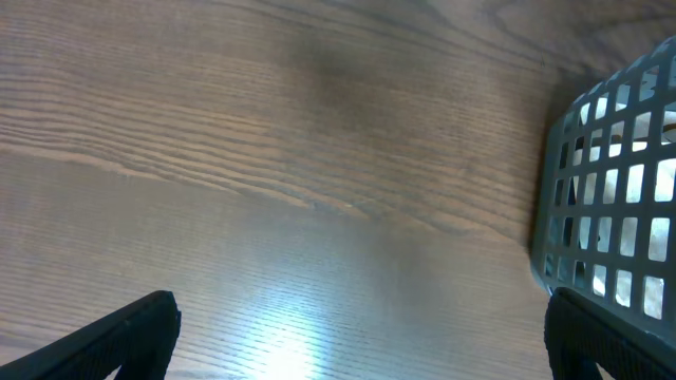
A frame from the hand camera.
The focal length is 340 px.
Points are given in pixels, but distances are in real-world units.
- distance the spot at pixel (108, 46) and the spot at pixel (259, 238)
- Approximately 26.4 cm
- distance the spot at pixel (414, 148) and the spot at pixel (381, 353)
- Approximately 21.9 cm
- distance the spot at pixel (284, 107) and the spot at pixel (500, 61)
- Approximately 24.5 cm
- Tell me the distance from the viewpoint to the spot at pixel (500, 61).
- Approximately 38.2 cm
